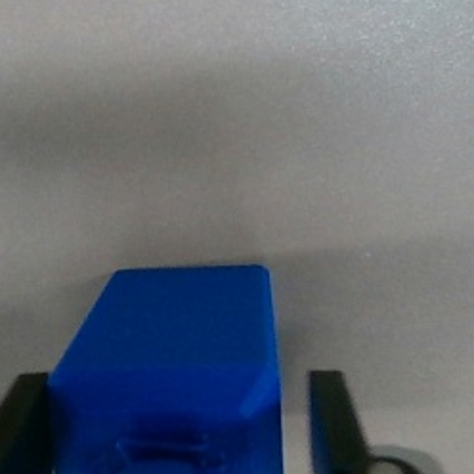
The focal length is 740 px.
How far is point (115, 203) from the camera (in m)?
0.209
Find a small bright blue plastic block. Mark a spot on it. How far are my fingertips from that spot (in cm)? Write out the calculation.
Where the fingertips would meet: pixel (185, 388), depth ≈ 15.5 cm
Small bright blue plastic block: pixel (167, 396), depth ≈ 14.1 cm
Forward = object depth - fingertip depth = 14.1 - 15.5 = -1.4 cm
Right of the fingertips ≈ -0.3 cm
Down from the fingertips ≈ -0.3 cm
Straight-line distance = √(forward² + right² + down²) = √((-1.4)² + (-0.3)² + (-0.3)²) = 1.5 cm
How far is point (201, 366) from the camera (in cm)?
14.4
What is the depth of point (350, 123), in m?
0.205
